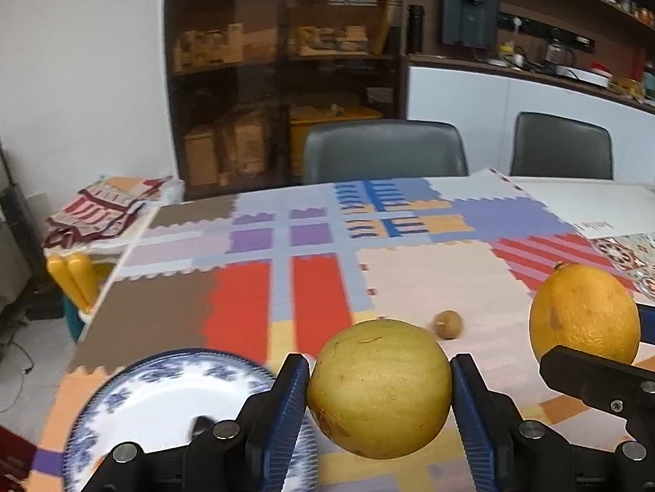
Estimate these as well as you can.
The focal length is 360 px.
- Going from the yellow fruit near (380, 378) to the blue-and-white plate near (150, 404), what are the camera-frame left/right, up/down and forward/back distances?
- 202 millimetres left, 87 millimetres down and 155 millimetres forward.
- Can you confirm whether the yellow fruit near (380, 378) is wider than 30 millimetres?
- Yep.
